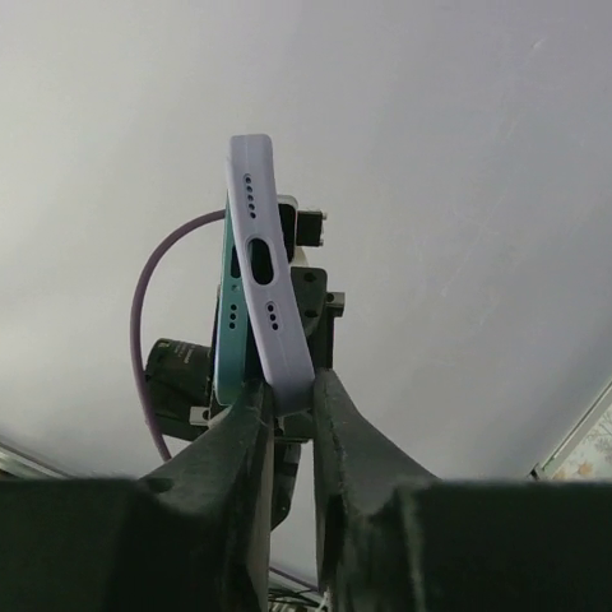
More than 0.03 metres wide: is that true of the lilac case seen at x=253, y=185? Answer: No
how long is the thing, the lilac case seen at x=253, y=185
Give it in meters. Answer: 0.074
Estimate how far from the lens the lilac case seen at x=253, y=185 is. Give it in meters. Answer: 0.141
